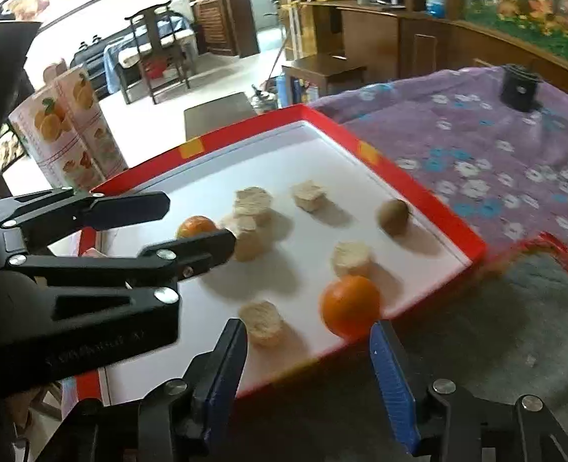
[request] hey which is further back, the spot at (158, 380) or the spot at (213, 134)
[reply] Probably the spot at (213, 134).
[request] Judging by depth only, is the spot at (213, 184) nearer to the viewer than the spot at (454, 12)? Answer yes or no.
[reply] Yes.
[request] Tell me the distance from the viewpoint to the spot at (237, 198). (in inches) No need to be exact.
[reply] 9 inches from the camera.
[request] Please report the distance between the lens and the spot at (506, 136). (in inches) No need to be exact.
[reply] Roughly 12 inches.
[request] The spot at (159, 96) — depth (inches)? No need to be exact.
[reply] Somewhere near 109 inches.
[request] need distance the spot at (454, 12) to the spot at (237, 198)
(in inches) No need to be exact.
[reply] I get 56 inches.
